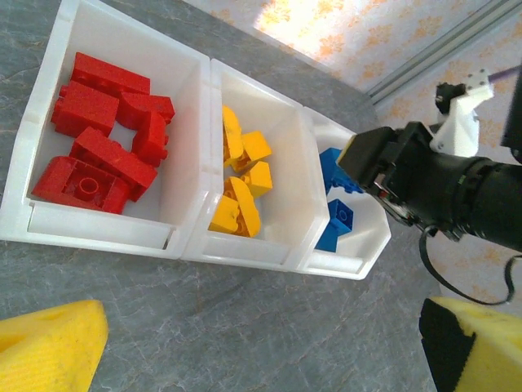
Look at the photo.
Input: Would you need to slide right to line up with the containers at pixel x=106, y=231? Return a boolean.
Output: false
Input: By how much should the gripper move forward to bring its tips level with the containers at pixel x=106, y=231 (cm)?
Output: 11.7 cm
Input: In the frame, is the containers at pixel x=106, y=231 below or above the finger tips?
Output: above
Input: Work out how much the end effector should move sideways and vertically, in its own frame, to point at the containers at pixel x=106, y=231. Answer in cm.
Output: left: 10.7 cm; down: 4.6 cm
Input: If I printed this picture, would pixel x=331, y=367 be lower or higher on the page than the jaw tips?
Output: lower
